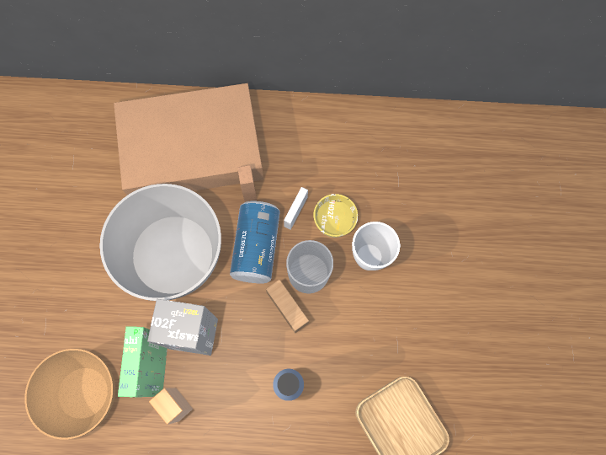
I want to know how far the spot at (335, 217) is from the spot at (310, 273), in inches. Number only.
4.1
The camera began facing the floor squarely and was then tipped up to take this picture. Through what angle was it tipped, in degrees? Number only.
16
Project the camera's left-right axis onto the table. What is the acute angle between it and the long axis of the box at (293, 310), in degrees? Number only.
55
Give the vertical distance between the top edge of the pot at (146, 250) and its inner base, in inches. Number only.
3.6
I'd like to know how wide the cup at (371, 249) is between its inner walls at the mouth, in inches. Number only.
2.6
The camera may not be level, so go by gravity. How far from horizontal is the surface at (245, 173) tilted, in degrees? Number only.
0
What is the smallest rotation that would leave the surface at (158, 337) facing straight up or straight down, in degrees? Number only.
0
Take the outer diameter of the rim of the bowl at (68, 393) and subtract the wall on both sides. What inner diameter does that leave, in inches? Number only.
4.8
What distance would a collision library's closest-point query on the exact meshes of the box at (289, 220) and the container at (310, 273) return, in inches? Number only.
1.8
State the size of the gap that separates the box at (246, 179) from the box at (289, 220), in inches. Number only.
2.5
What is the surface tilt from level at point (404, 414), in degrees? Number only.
0
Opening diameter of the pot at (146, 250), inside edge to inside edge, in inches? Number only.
6.8
